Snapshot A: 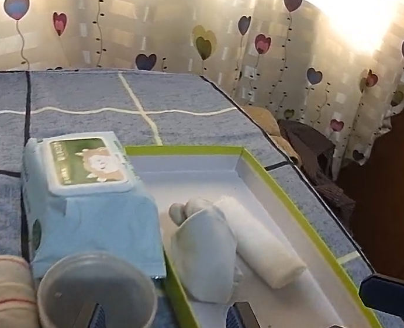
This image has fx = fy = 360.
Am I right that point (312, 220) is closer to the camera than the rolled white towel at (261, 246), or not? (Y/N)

N

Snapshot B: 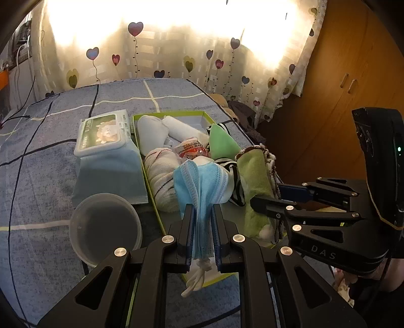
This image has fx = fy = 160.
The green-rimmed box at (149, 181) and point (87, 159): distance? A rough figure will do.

77 mm

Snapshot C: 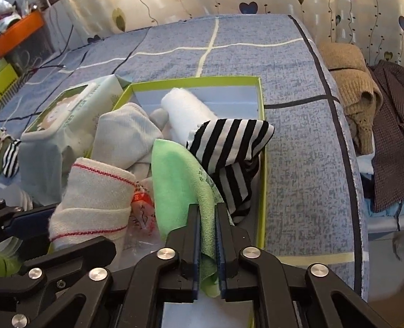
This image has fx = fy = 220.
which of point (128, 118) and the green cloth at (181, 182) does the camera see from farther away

Point (128, 118)

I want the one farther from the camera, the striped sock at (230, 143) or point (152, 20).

Point (152, 20)

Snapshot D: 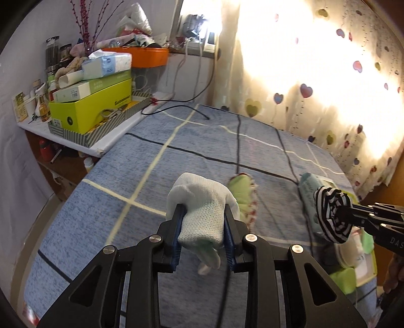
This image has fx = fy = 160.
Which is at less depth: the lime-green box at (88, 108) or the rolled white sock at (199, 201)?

The rolled white sock

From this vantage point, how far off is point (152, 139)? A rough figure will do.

342 mm

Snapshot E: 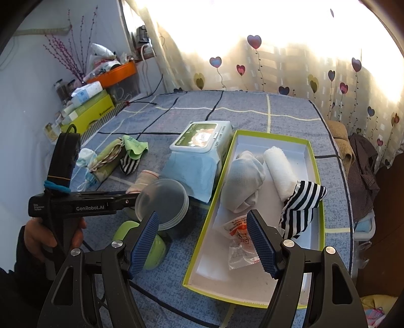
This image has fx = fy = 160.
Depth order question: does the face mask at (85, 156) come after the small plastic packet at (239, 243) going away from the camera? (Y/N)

Y

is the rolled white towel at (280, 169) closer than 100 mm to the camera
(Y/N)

N

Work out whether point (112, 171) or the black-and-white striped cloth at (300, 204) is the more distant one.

Point (112, 171)

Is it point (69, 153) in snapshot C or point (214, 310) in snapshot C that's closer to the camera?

Point (214, 310) in snapshot C

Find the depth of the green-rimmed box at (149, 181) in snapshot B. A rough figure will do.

176 mm

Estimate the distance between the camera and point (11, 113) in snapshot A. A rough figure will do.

440 mm

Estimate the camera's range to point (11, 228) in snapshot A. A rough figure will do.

278 mm

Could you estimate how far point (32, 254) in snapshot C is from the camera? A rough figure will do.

131 mm

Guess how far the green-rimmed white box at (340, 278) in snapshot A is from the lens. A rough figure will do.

297 mm

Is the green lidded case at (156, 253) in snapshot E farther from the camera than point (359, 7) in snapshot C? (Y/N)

N

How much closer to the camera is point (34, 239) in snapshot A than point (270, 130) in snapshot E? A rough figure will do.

79 mm

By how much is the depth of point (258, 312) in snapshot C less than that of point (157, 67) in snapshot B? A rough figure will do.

442 mm

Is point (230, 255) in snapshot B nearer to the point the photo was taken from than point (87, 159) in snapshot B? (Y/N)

Y

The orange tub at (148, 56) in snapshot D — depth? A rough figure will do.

410 mm

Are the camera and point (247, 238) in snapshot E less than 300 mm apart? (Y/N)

Y

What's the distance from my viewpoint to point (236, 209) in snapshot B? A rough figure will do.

213 mm

